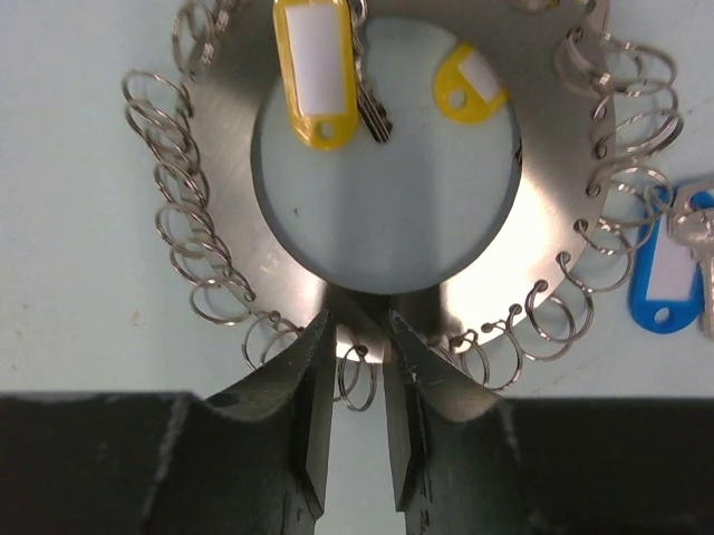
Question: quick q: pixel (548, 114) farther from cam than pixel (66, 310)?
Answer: no

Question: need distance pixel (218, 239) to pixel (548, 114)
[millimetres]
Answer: about 124 millimetres

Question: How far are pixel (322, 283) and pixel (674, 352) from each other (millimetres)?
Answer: about 131 millimetres

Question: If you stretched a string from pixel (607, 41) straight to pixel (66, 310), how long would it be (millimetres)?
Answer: about 227 millimetres

